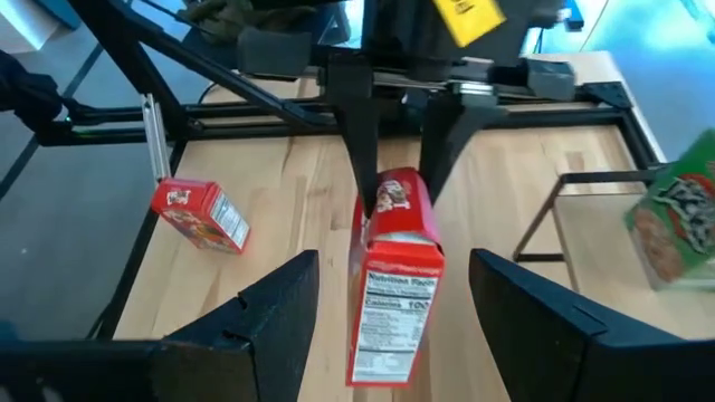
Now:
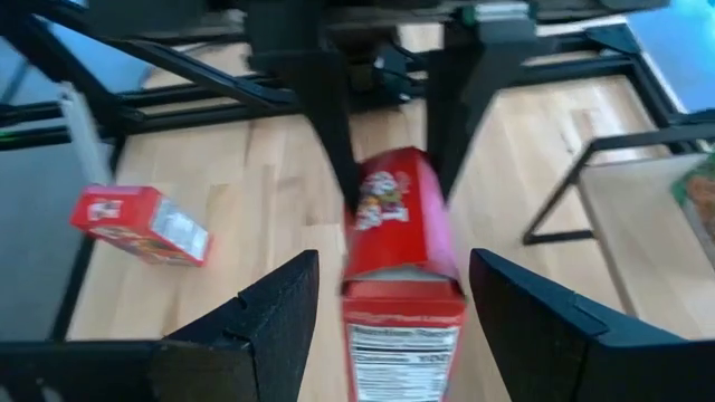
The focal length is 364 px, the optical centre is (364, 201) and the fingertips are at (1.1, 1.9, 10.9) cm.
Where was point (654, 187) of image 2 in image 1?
[612, 216]
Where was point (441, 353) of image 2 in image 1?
[424, 301]
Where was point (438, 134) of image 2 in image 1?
[429, 162]
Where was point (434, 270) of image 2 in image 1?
[426, 237]
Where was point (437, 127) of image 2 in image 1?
[428, 158]
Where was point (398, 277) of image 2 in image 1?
[402, 239]
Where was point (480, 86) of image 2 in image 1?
[461, 132]
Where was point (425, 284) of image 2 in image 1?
[420, 245]
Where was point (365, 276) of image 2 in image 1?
[381, 237]
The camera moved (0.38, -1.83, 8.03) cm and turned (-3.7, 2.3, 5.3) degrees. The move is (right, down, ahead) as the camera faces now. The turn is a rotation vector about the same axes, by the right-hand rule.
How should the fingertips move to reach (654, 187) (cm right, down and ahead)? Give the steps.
Same point in image 1: (612, 216)
Lens distortion: small
Without the rotation = (612, 216) rotated by (3.7, -2.3, -5.3) degrees = (591, 171)
Shift in x = 591 - 654 = -63 px
Pixels from centre = 591 - 364 = 227 px
Depth = (focal length * move right - pixels from centre * move ahead) / shift = (364 * 0.38 - 227 * 8.03) / (-63) = (138.32 - 1822.81) / (-63) = -1684.49 / (-63) = 26.7 cm
Right of the camera: about 21.5 cm
Down from the camera: about -1.1 cm
Offset = (right, down, depth) - fingertips = (21.5, -1.1, 26.7) - (1.1, 1.9, 10.9) = (20.4, -3.0, 15.8) cm
Is that point where the fingertips would close? no
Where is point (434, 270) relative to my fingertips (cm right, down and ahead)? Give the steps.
Same point in image 1: (426, 237)
Lens distortion: small
Without the rotation = (426, 237) rotated by (3.7, -2.3, -5.3) degrees = (413, 208)
Shift in y = 208 - 270 = -62 px
Pixels from centre = 208 - 201 = 7 px
Depth = (focal length * move down - pixels from centre * move ahead) / shift = (364 * (-1.83) - 7 * 8.03) / (-62) = (-666.12 - 56.21) / (-62) = -722.33 / (-62) = 11.7 cm
Right of the camera = (x - centre x) * depth / focal length = (434 - 364) * 11.7 / 364 = 2.2 cm
Down from the camera = (y - centre y) * depth / focal length = (270 - 201) * 11.7 / 364 = 2.2 cm
Offset = (right, down, depth) - fingertips = (2.2, 2.2, 11.7) - (1.1, 1.9, 10.9) = (1.1, 0.3, 0.8) cm
Is that point where the fingertips would close? maybe
